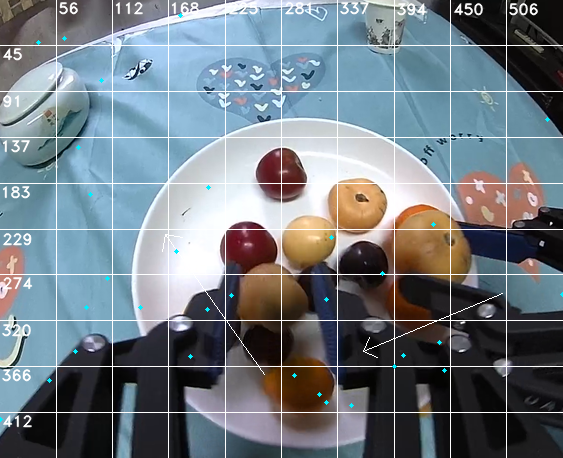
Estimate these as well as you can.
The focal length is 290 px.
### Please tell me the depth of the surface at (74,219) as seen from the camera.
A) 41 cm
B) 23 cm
B)

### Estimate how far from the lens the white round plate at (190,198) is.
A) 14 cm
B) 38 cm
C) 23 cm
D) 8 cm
C)

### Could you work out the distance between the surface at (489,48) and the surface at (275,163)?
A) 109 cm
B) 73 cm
A)

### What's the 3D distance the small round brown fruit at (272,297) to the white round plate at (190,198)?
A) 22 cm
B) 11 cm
B)

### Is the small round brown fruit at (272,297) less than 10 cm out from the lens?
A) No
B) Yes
A)

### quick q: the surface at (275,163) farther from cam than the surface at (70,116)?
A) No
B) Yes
A)

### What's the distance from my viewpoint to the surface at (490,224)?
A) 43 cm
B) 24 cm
B)

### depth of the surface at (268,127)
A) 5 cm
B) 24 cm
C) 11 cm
B)

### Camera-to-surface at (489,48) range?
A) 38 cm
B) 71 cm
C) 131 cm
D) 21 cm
B)

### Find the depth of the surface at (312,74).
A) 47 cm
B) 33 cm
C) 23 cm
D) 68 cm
B)

